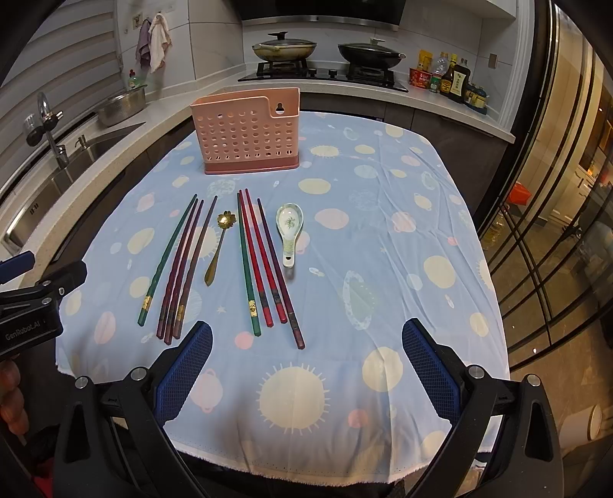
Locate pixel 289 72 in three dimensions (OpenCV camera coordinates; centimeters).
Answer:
(-8.7, -88.8, 88.5)

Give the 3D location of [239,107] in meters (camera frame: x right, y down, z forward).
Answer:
(-0.108, -0.237, 0.311)

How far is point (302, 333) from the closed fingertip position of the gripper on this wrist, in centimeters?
11.3

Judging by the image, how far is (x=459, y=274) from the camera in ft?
0.94

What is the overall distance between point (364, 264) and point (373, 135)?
16.41 inches

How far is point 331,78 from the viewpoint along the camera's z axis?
783mm

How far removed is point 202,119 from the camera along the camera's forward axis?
12.68 inches

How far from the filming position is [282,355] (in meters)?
0.22

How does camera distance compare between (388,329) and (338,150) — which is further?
(338,150)

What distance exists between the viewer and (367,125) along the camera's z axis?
21.44 inches

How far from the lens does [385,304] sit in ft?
0.84

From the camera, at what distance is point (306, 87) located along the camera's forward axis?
29.67 inches

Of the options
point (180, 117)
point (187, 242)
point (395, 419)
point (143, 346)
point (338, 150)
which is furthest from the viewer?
point (180, 117)

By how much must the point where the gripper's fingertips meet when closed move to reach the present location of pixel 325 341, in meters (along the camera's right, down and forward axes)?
(0.016, 0.048, 0.100)

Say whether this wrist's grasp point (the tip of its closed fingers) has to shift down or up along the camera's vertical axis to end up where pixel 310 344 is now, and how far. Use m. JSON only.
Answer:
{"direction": "down", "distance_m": 0.051}

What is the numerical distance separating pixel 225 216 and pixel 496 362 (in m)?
0.42

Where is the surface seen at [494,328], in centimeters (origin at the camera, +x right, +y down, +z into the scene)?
(24.7, 9.4, 23.2)

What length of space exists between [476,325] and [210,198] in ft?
1.43

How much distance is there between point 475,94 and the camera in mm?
768

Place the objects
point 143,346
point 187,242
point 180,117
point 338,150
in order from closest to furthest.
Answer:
point 143,346, point 187,242, point 338,150, point 180,117

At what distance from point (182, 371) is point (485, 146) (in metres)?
1.23

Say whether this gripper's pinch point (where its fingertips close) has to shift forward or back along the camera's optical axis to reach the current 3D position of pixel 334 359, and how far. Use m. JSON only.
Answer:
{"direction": "forward", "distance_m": 0.088}

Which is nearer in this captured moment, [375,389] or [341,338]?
[375,389]

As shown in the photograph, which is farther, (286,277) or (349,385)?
(286,277)

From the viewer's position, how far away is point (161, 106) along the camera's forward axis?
664 millimetres

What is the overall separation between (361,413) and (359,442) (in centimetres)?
3.0

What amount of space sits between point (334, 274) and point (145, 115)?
916 millimetres
